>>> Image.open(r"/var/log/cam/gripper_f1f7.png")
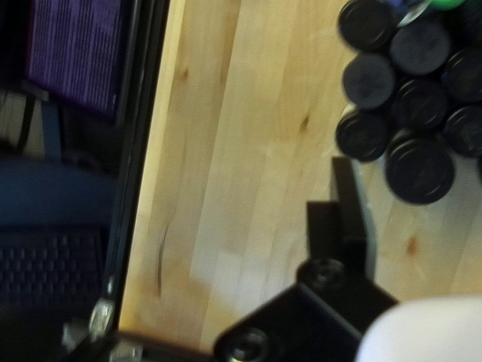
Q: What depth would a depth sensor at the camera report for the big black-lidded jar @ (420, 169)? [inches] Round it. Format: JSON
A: {"answer_in": 16}
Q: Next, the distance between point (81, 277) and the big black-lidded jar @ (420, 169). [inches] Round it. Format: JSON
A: {"answer_in": 25}
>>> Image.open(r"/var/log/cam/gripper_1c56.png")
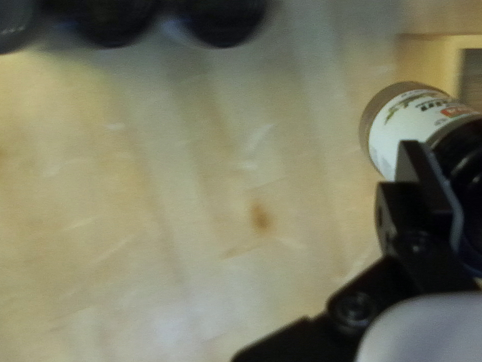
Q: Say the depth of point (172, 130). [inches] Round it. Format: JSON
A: {"answer_in": 13}
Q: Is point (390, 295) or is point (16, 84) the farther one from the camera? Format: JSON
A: {"answer": "point (16, 84)"}
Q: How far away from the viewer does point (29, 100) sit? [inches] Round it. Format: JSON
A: {"answer_in": 13}
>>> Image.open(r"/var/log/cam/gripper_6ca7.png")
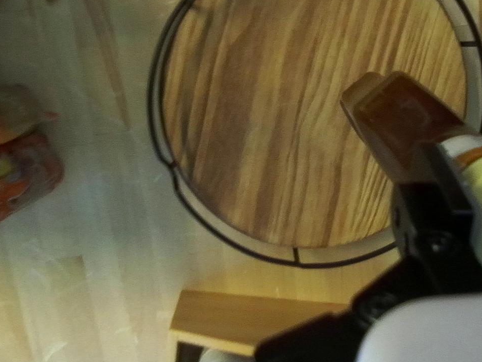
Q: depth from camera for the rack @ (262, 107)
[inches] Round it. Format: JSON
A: {"answer_in": 15}
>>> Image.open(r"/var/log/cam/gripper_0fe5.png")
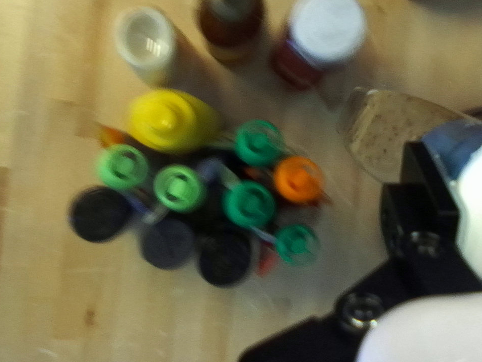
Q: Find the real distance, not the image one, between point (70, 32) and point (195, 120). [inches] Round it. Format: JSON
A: {"answer_in": 8}
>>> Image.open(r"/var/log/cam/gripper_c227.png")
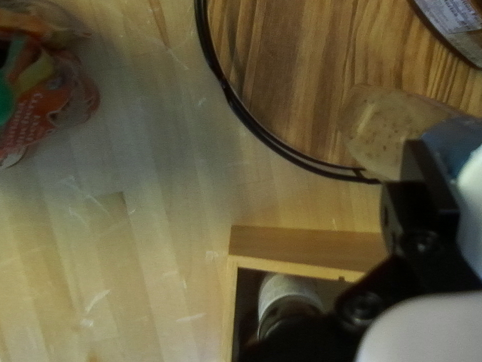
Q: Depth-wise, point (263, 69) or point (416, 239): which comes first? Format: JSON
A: {"answer": "point (416, 239)"}
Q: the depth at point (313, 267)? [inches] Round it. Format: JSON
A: {"answer_in": 13}
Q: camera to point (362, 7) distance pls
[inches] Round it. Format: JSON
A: {"answer_in": 14}
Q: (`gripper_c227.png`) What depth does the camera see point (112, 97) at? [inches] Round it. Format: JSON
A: {"answer_in": 15}
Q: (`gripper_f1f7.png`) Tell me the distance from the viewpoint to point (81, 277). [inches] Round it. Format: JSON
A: {"answer_in": 34}
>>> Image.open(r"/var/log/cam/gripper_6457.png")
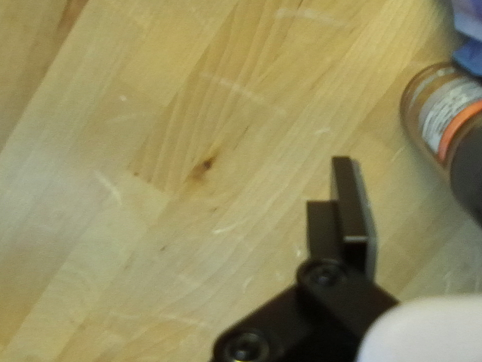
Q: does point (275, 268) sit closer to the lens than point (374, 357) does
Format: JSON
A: {"answer": false}
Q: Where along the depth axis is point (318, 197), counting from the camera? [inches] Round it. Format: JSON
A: {"answer_in": 11}
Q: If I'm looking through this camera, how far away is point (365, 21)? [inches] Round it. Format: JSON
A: {"answer_in": 10}
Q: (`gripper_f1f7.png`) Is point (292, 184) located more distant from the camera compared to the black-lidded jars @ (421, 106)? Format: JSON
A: {"answer": true}
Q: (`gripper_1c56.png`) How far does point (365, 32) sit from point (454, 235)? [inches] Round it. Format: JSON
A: {"answer_in": 10}
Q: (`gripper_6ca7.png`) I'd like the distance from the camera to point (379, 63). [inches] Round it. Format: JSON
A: {"answer_in": 15}
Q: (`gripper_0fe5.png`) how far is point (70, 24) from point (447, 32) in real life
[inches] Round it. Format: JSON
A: {"answer_in": 15}
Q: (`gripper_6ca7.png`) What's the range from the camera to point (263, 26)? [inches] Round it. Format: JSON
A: {"answer_in": 15}
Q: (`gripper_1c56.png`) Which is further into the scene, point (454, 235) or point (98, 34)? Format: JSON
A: {"answer": "point (98, 34)"}
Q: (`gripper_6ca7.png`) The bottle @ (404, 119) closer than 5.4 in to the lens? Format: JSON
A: {"answer": false}
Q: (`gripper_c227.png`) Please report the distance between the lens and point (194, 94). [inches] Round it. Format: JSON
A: {"answer_in": 15}
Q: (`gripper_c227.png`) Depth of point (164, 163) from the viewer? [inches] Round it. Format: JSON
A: {"answer_in": 16}
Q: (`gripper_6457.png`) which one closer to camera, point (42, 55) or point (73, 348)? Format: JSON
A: {"answer": "point (42, 55)"}
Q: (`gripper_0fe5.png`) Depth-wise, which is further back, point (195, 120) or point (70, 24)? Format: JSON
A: {"answer": "point (70, 24)"}
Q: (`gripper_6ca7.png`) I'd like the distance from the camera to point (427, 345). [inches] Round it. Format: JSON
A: {"answer_in": 3}
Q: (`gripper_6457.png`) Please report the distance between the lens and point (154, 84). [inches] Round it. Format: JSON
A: {"answer_in": 11}
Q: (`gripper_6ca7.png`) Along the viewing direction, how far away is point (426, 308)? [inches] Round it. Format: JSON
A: {"answer_in": 4}
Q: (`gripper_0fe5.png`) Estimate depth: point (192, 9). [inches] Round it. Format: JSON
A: {"answer_in": 20}
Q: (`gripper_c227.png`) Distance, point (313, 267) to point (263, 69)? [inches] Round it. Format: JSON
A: {"answer_in": 5}
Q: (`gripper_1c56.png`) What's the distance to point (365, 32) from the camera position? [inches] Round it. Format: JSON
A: {"answer_in": 14}
